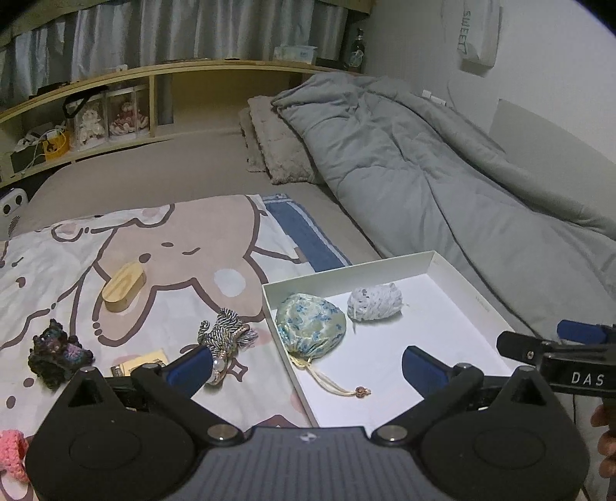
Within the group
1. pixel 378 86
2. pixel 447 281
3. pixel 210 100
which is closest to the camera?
pixel 447 281

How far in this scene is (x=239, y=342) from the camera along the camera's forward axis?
350mm

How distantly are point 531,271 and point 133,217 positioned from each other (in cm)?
75.0

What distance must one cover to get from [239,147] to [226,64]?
337 mm

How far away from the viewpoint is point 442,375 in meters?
0.10

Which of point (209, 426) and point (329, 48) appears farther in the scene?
point (329, 48)

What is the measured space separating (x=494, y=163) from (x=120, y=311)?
0.86 meters

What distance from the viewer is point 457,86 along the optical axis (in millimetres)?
802

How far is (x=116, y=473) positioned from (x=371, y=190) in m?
0.63

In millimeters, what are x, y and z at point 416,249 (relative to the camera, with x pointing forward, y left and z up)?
(507, -203, 58)

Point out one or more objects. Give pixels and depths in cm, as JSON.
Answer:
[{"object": "floral pouch", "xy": [311, 321], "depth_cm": 35.5}, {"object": "white box", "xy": [451, 272], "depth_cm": 44.6}, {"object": "pale yarn ball", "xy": [374, 303], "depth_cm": 37.9}, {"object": "cartoon blanket", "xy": [161, 246], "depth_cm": 46.8}]

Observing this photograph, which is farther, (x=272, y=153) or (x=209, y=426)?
(x=272, y=153)

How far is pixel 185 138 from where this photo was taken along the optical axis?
89.6 centimetres

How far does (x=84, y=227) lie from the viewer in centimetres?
46.2

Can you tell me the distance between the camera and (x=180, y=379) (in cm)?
10.2

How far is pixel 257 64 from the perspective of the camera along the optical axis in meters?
0.83

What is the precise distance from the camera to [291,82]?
3.743ft

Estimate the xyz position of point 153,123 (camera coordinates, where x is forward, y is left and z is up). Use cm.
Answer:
(83.9, 57.6, 58.7)
